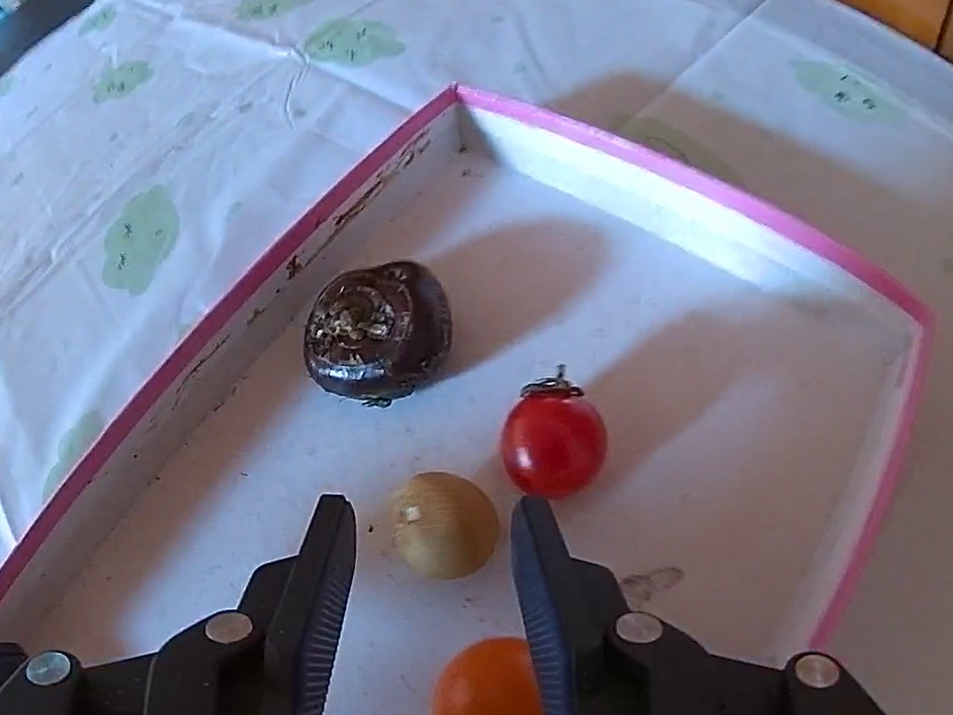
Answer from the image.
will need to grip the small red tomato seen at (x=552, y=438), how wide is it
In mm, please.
Approx. 28 mm
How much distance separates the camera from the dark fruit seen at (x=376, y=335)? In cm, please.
Approx. 17.1 cm
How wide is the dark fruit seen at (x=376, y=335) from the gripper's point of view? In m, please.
Approx. 0.045 m
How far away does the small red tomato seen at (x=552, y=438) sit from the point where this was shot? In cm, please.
Approx. 14.9 cm
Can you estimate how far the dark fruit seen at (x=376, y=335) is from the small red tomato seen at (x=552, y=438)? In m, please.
Approx. 0.057 m
